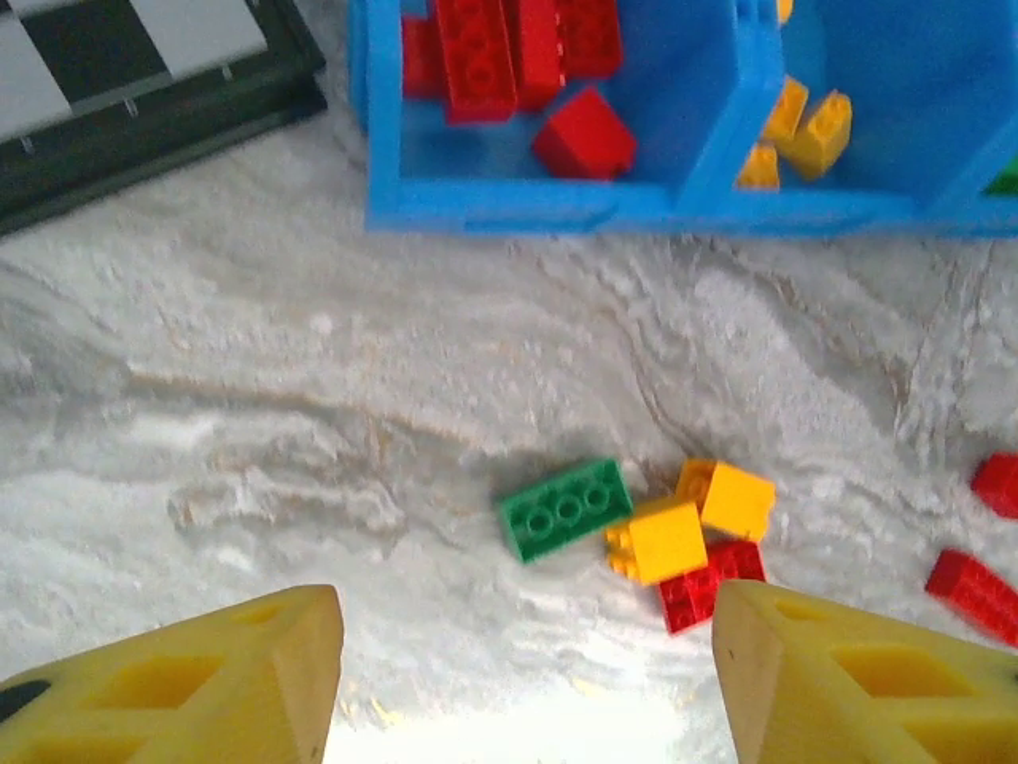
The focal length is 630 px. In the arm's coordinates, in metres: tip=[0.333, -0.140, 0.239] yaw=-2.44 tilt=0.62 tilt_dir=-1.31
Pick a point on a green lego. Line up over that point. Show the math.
Green lego: at (565, 508)
Going straight down, the gripper lands at: (391, 501)
Offset right in the picture ≈ 0.084 m
Offset up in the picture ≈ -0.004 m
Picture right, in the arm's axes = (cos(yaw), sin(yaw)) = (cos(-2.44), sin(-2.44)) = (-0.764, -0.645)
Picture up, in the arm's axes = (-sin(yaw), cos(yaw)) = (0.645, -0.764)
Move = offset right × picture right + offset up × picture up = 0.084 × (-0.764, -0.645) + (-0.004) × (0.645, -0.764) = (-0.067, -0.051) m
Target = tip + move = (0.333, -0.140) + (-0.067, -0.051) = (0.266, -0.191) m
Length of the move = √((-0.067)² + (-0.051)²) = 0.084 m
Already lined up (within 0.02 m)? 0.084 ≥ 0.02, so no
